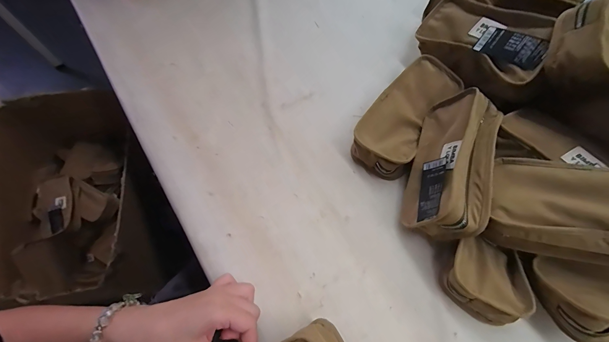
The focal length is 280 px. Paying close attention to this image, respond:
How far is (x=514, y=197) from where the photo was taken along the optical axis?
0.311 m

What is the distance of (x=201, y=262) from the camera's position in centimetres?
36.9

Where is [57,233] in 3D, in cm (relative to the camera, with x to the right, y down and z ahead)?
(-73.6, 18.7, 84.7)

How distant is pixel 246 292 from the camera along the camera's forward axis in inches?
12.36

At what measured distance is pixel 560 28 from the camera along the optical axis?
32.0cm

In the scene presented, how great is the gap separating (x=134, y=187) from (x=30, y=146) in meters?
0.661

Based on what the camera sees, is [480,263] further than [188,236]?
No

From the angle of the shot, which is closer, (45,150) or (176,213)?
(176,213)

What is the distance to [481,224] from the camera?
30.4 cm

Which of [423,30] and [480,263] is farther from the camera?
[423,30]

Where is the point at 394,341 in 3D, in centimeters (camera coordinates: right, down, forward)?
(10.2, 19.4, 32.2)

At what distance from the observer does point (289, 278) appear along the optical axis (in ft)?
1.158

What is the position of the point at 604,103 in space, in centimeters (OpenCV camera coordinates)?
(33.8, -7.6, 32.0)

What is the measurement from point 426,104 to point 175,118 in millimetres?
403

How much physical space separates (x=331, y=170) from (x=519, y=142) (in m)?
0.236

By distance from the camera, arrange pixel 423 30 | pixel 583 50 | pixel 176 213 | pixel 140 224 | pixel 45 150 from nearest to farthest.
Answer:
pixel 583 50
pixel 176 213
pixel 423 30
pixel 140 224
pixel 45 150

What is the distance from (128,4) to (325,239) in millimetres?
625

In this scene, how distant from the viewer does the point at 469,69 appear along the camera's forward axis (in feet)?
1.342

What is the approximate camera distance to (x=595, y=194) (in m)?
0.280

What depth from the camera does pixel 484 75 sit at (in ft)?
1.289

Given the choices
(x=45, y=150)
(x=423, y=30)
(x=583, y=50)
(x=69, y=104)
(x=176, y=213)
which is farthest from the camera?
(x=45, y=150)

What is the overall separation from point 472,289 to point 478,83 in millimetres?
281

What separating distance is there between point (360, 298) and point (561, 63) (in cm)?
34.8
